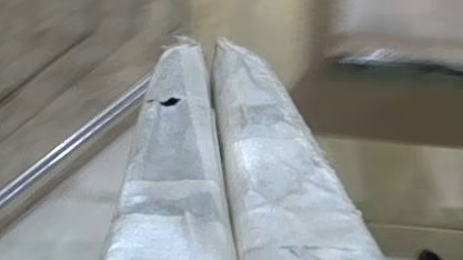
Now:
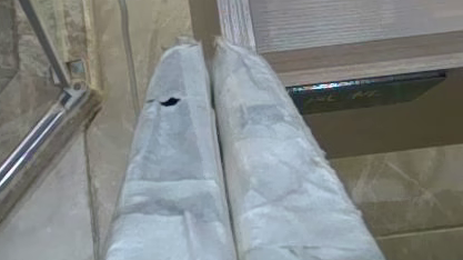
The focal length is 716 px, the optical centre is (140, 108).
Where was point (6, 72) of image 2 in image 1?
[128, 30]
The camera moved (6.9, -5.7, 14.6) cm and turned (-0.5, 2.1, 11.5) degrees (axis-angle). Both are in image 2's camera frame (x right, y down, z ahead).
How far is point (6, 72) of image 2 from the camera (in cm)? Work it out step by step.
In image 1: (128, 30)
Lens distortion: small
Corrected for the turn = (128, 30) rotated by (0.5, -2.1, -11.5) degrees = (86, 30)
Disparity in x = 86 - 6 = 80 px
Pixels from centre = 86 - 140 = -54 px
Depth = (focal length * move right - pixels from centre * move ahead) / disparity = (716 * 6.9 - (-54) * 14.6) / 80 = (4940.4 - (-788.4)) / 80 = 5728.8 / 80 = 71.6 cm
